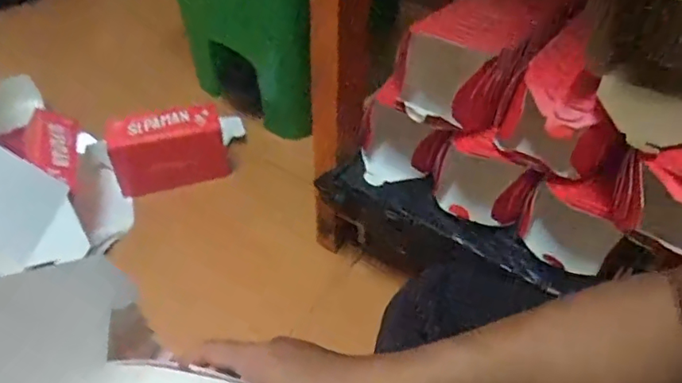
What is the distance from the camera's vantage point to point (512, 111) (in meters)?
0.55

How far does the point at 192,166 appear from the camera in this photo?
2.753 ft

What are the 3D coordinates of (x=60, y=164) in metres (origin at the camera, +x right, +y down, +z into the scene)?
(-0.397, -0.039, 0.741)

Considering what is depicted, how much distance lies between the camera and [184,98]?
140.8 cm

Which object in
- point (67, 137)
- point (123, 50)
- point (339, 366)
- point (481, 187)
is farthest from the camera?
point (123, 50)

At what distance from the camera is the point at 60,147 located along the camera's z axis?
2.530 feet

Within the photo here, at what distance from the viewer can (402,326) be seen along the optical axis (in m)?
0.62

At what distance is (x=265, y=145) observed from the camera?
97.6cm

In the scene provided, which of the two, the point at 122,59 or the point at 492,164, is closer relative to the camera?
the point at 492,164

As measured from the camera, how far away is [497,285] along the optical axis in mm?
584

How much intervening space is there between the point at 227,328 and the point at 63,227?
0.851 feet

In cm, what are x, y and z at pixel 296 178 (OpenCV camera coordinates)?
(-7.7, -2.3, 91.8)

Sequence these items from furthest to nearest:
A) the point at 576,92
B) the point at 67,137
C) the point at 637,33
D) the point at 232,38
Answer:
the point at 232,38
the point at 67,137
the point at 576,92
the point at 637,33

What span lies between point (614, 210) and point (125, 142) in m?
0.67

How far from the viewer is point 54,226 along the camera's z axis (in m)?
0.69

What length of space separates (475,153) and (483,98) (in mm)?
59

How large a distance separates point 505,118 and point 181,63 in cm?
99.5

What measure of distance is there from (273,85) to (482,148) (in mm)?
497

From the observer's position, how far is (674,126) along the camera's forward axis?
50.3 centimetres

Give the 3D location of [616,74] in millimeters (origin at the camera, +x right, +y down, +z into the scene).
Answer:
(247, -105, 471)

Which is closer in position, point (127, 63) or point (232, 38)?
point (232, 38)

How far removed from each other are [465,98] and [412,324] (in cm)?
27.1

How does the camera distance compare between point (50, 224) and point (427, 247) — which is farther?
point (50, 224)
